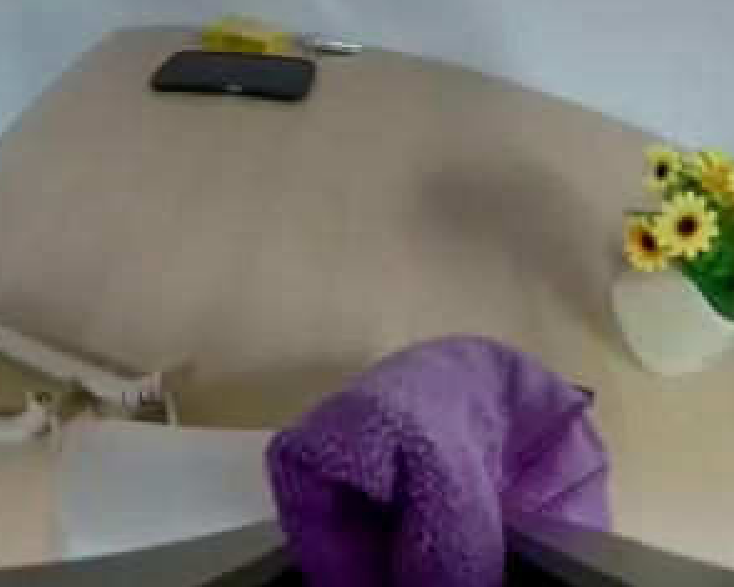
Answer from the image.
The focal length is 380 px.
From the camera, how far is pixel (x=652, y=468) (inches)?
It's 8.4 inches away.
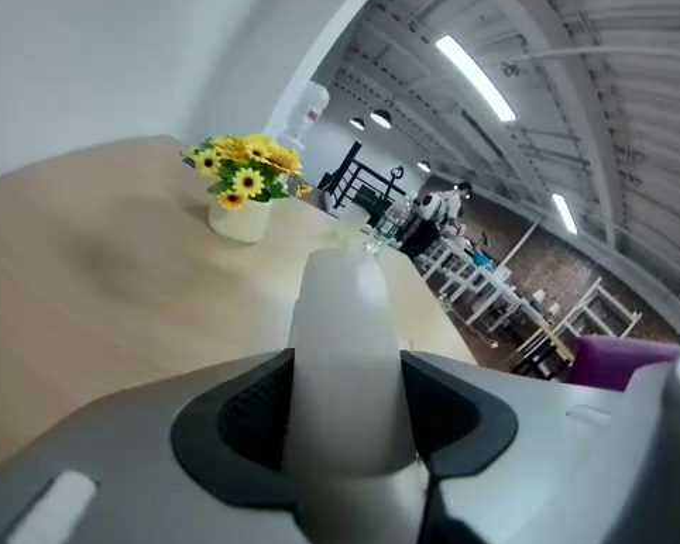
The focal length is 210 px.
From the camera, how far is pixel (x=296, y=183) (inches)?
It's 13.6 inches away.
